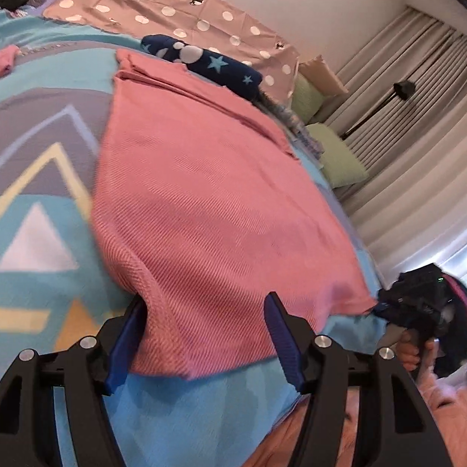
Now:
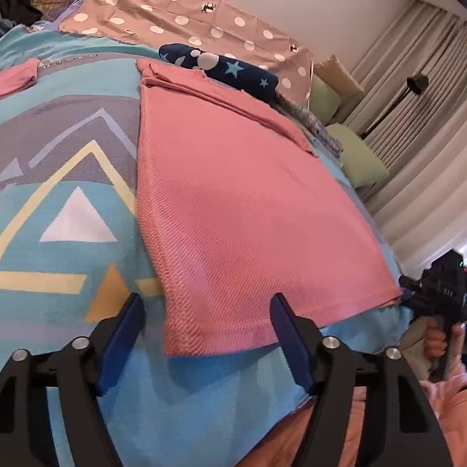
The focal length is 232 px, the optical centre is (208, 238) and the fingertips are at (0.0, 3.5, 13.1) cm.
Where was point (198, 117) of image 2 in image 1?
[173, 114]
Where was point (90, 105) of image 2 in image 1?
[59, 101]
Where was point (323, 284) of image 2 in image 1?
[297, 294]
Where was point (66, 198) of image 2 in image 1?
[25, 216]
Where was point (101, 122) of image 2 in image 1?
[68, 121]
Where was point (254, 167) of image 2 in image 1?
[231, 173]
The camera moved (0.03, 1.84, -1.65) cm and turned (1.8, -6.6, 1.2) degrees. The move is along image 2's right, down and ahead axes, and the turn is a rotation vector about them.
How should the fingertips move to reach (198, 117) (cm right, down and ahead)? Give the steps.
Same point in image 1: (173, 114)
Lens distortion: too large to triangulate
Estimated depth ≈ 25.9 cm
Right of the camera ≈ -1.2 cm
Down from the camera ≈ -15.0 cm
Offset = (right, down, depth) − fingertips = (-1.2, -15.0, 25.9) − (0.0, 3.5, 13.1) = (-1.2, -18.5, 12.8) cm
Is that point where the fingertips would close? no
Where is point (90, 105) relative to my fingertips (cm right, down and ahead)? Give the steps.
Same point in image 1: (59, 101)
Lens distortion: too large to triangulate
Estimated depth ≈ 19.8 cm
Right of the camera ≈ -12.8 cm
Down from the camera ≈ -14.4 cm
Offset = (right, down, depth) − fingertips = (-12.8, -14.4, 19.8) − (0.0, 3.5, 13.1) = (-12.8, -17.9, 6.7) cm
Is that point where the fingertips would close? no
